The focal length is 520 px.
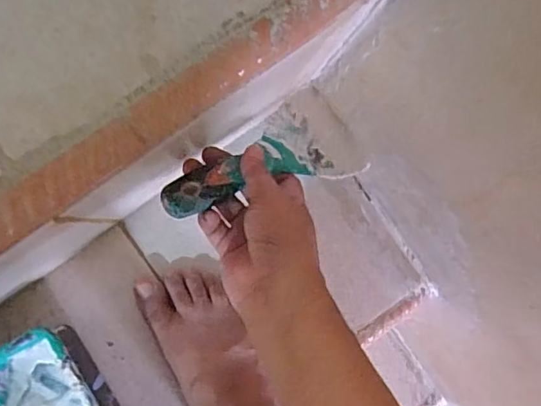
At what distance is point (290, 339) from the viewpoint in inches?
12.92

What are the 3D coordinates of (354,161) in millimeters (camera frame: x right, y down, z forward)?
(81, -40, 498)

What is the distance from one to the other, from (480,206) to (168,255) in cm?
29.3

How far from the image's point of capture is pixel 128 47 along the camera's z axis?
27.5 cm

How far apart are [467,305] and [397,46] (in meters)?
0.29

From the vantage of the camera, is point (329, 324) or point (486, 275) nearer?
point (329, 324)

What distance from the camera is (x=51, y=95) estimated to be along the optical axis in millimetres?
266

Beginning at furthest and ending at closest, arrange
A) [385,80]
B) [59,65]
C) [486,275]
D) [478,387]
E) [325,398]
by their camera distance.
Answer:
[478,387]
[486,275]
[385,80]
[325,398]
[59,65]

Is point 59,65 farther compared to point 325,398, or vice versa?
point 325,398

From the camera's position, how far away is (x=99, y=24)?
27.5cm

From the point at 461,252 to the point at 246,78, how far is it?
0.886 ft

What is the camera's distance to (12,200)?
0.26 meters

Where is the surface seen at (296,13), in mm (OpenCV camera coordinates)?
(14, -105, 288)

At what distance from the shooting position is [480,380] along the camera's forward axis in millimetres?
618

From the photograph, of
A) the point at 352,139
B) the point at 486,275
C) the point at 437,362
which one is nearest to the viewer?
the point at 486,275

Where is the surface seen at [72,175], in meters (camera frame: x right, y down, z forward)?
(-0.102, -0.014, 0.266)

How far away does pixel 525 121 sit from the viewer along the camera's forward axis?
11.13 inches

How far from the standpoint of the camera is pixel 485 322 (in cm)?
50.1

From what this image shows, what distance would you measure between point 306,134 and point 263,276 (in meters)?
0.17

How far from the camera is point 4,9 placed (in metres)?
0.27

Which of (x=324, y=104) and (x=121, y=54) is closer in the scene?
(x=121, y=54)

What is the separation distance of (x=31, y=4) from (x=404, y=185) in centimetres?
32.8

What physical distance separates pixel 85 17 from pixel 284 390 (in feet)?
0.81
